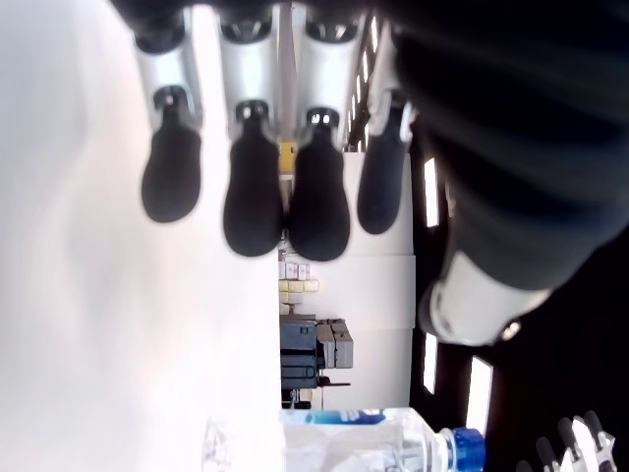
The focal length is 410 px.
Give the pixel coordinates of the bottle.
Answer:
(392, 448)

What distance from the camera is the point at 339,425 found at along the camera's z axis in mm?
170

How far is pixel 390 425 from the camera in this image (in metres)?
0.167
